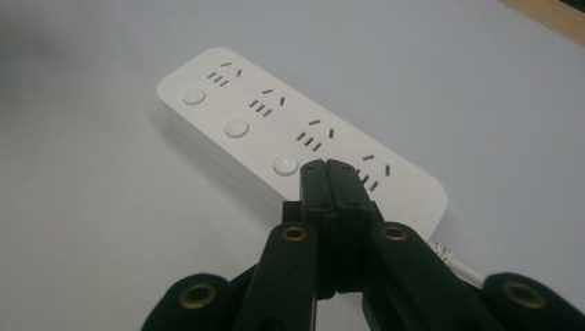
> hey which is further back, the spot at (435, 175) or the spot at (72, 25)
Return JSON.
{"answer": "spot at (72, 25)"}
> hey which is further back, the spot at (556, 119) or the spot at (283, 188)
Return JSON.
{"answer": "spot at (556, 119)"}
> hey which is further back, the spot at (574, 185) or the spot at (461, 268)
Return JSON.
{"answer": "spot at (574, 185)"}
> Depth to the spot at (68, 200), please. I need it in millimetres. A rough figure will do. Return JSON.
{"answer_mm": 201}
